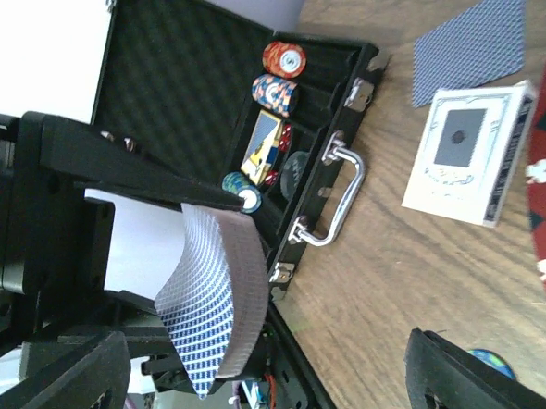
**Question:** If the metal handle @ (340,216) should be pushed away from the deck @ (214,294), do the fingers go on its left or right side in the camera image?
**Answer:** left

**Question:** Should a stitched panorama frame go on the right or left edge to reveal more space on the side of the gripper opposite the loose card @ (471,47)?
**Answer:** left

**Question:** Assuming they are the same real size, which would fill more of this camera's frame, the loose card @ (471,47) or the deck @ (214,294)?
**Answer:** the deck

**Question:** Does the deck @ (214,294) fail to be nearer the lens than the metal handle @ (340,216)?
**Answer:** no

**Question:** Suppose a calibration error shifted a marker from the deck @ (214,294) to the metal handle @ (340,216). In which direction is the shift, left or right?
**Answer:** right

